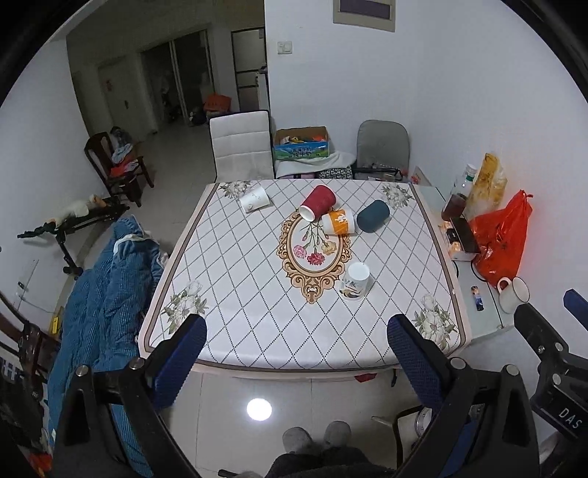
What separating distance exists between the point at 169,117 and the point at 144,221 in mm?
3346

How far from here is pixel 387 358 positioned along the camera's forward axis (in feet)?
1.493

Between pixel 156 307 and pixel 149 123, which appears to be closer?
pixel 156 307

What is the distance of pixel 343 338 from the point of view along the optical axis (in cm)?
48.8

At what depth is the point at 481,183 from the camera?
63.2cm

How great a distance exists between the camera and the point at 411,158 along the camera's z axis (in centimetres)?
139.7

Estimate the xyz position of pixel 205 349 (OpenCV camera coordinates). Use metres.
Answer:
(-0.215, 0.240, 0.471)

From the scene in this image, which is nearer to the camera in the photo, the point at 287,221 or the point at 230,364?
the point at 230,364

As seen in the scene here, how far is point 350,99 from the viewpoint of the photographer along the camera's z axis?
1.230 meters

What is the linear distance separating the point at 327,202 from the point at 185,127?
13.942ft

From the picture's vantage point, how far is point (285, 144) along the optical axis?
130.3 cm

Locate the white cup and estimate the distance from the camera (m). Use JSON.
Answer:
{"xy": [355, 280], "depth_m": 0.493}

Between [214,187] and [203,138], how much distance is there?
2848 millimetres

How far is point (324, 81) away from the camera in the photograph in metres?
1.150

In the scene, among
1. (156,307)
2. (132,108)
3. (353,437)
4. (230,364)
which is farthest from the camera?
(132,108)

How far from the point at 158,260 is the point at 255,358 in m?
0.889

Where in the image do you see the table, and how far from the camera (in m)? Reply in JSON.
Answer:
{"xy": [257, 331], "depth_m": 0.507}

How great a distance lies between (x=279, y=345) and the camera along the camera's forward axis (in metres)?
0.484

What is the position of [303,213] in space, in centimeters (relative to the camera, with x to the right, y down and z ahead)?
(2.4, -11.3, 72.8)
